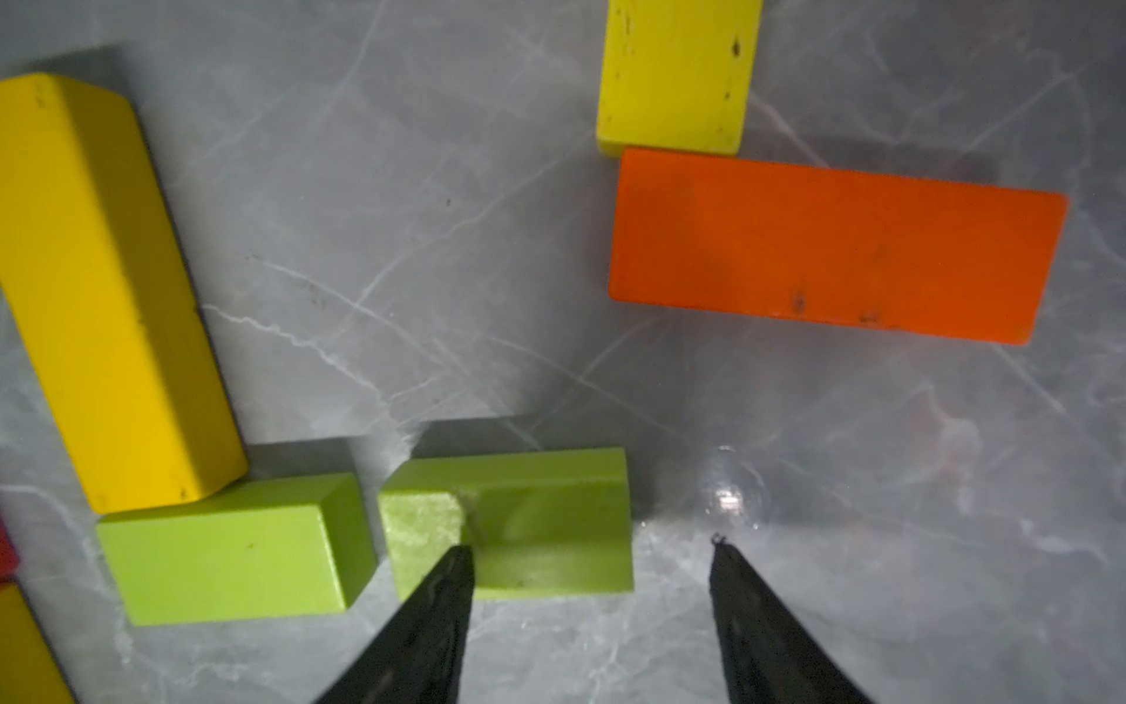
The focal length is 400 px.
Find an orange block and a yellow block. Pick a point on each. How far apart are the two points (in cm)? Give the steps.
Orange block: at (834, 243), depth ~ 8.1 cm
Yellow block: at (676, 73), depth ~ 7.9 cm
Gap in the image plane ~ 4.5 cm
Depth gap = 8.1 - 7.9 = 0.2 cm
Straight-line distance = sqrt(gap in the image plane**2 + depth gap**2) = sqrt(4.5**2 + 0.2**2) = 4.5 cm
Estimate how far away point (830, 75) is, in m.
0.09
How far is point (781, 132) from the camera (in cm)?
9.1
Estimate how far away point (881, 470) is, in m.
0.10
